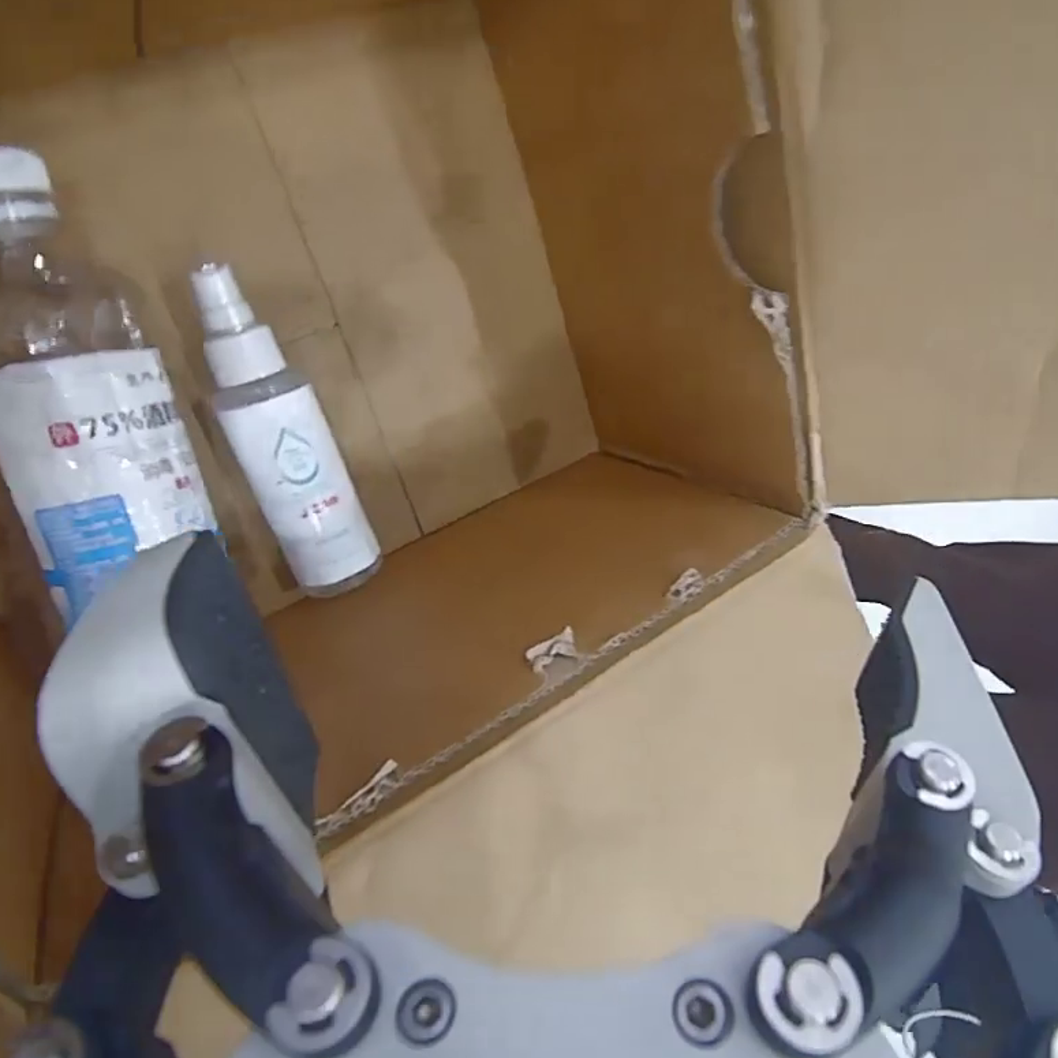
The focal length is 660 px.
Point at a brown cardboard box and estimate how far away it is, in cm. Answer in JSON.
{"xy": [503, 208], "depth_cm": 31.9}
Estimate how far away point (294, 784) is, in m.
0.09
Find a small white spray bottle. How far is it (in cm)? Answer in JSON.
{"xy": [272, 418], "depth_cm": 26.3}
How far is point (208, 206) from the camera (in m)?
0.26
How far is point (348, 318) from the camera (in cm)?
29.6
